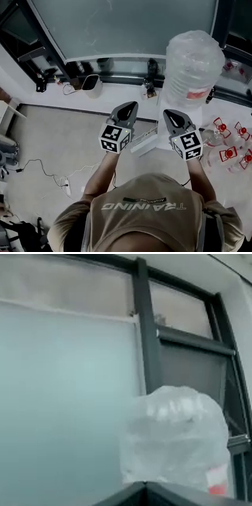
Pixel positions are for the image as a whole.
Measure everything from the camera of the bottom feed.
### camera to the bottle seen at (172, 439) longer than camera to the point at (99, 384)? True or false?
False.

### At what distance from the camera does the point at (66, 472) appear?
0.778 metres.

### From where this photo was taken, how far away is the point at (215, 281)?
1.535 metres.

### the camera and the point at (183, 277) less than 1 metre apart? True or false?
False.

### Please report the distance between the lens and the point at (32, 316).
0.956 metres.

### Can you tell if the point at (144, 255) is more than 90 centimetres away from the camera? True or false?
True.

